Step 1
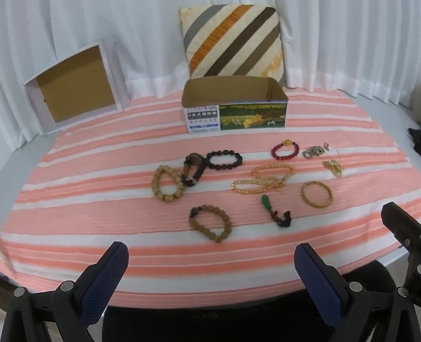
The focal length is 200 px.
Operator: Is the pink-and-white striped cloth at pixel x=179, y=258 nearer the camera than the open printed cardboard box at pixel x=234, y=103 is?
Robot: Yep
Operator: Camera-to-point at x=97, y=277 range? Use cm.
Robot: 6 cm
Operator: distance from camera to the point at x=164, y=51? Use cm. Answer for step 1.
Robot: 63 cm
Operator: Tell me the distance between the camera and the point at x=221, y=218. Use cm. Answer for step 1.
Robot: 32 cm
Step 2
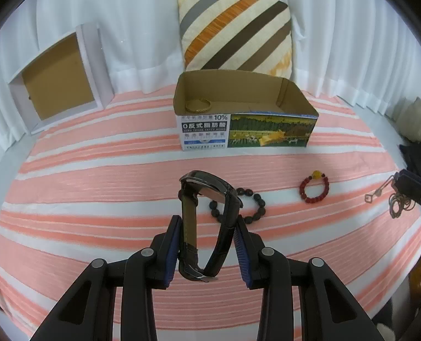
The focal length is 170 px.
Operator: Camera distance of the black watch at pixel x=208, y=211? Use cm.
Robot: 24 cm
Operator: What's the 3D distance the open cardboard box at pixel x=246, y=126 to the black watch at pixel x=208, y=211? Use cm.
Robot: 16 cm
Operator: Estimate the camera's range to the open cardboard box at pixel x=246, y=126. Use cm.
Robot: 28 cm
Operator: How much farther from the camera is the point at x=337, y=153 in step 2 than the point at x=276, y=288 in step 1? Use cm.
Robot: 10 cm
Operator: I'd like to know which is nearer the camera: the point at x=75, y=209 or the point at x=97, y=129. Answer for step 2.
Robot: The point at x=75, y=209
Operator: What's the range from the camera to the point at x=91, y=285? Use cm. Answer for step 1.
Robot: 6 cm
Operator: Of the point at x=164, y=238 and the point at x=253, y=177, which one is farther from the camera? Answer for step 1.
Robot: The point at x=253, y=177
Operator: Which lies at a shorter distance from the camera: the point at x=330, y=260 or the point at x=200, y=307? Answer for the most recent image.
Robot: The point at x=200, y=307
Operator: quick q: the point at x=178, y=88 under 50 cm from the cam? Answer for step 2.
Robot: Yep
